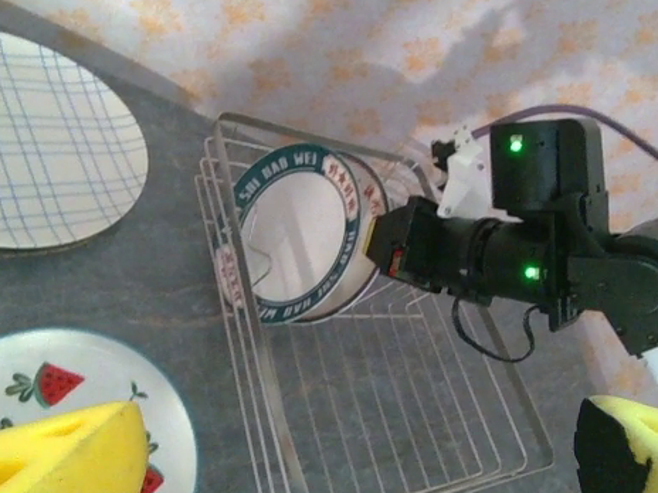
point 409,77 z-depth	0.692 metres
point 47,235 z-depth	0.474 metres
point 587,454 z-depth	0.088 metres
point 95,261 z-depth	0.522 metres
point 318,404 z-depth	0.575 metres
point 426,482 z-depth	0.599 metres
